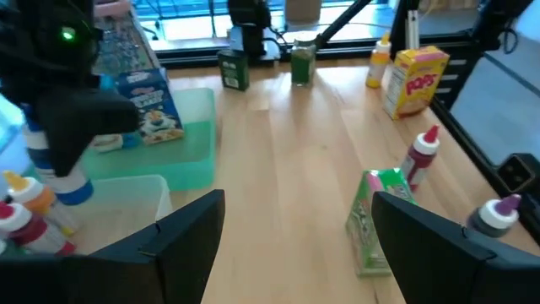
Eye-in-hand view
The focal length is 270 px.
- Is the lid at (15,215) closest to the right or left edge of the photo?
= left
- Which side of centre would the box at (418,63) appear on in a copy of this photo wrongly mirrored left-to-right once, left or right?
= left
